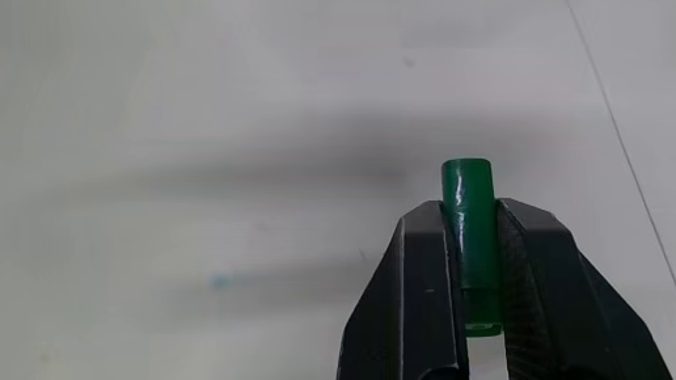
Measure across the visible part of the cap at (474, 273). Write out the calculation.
Actual span ≈ 3.3 cm
Edges: (467, 159), (478, 336)
Apparent span = sqrt((478 - 467)^2 + (336 - 159)^2) = 177 px
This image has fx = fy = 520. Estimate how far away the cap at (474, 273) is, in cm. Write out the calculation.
Distance = focal length * actual span / apparent span = 520 * 3.3 / 177 = 9.7 cm
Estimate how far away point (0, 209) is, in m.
0.148
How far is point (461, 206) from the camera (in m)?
0.096
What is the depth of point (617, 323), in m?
0.065
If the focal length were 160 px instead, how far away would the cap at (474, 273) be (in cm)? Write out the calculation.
Distance = focal length * actual span / apparent span = 160 * 3.3 / 177 = 3.0 cm
